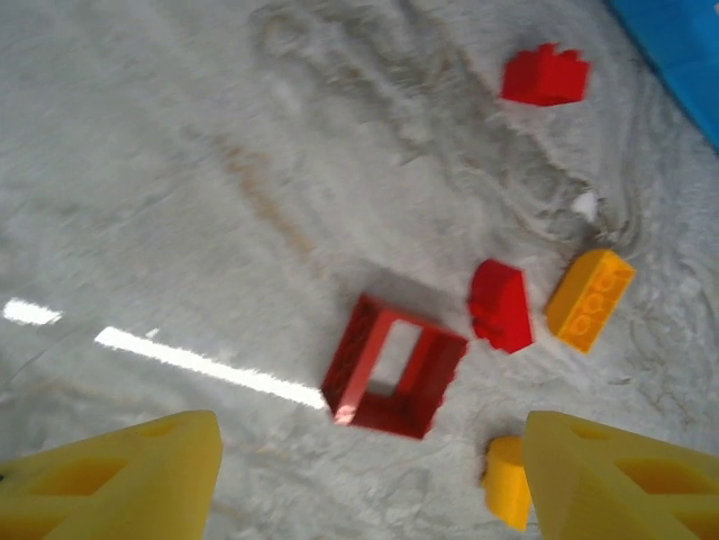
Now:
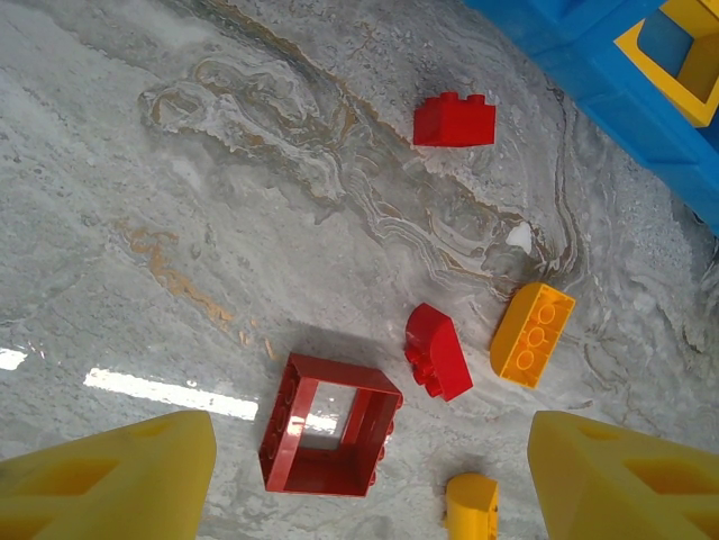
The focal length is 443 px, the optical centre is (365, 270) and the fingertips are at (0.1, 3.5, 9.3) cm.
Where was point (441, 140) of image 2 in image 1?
[530, 96]
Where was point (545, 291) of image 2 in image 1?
[607, 260]
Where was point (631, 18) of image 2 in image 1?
out of view
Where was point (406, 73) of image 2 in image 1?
[500, 25]
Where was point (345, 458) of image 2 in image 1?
[399, 405]
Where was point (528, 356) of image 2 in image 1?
[584, 321]
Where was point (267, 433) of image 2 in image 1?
[331, 370]
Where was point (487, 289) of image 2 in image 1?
[549, 252]
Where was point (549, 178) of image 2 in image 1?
[619, 149]
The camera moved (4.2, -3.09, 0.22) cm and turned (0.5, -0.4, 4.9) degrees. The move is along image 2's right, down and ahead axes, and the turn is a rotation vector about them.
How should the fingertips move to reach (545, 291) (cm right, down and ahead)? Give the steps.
Match in image 1: (607, 260)
Lens distortion: small
Corrected for the turn = (607, 260) rotated by (-0.5, 0.4, -4.9) degrees = (609, 243)
Parallax in x = 609 - 545 = 64 px
Pixels from centre = 609 - 365 = 244 px
Depth = (focal length * move right - pixels from centre * move ahead) / parallax = (443 * 4.2 - 244 * 0.22) / 64 = (1860.6 - 53.68) / 64 = 1806.92 / 64 = 28.2 cm
Right of the camera = (x - centre x) * depth / focal length = (545 - 365) * 28.2 / 443 = 11.5 cm
Down from the camera = (y - centre y) * depth / focal length = (291 - 270) * 28.2 / 443 = 1.3 cm
Offset = (right, down, depth) - fingertips = (11.5, 1.3, 28.2) - (0.1, 3.5, 9.3) = (11.4, -2.2, 18.9) cm
Between the fingers? no
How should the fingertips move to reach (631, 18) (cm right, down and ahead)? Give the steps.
Match in image 1: out of view, so can't triangulate
Depth by eye: about 19.0 cm
Right of the camera: about 11.6 cm
Down from the camera: about -11.0 cm
Offset = (right, down, depth) - fingertips = (11.6, -11.0, 19.0) - (0.1, 3.5, 9.3) = (11.5, -14.5, 9.7) cm
Between the fingers? no
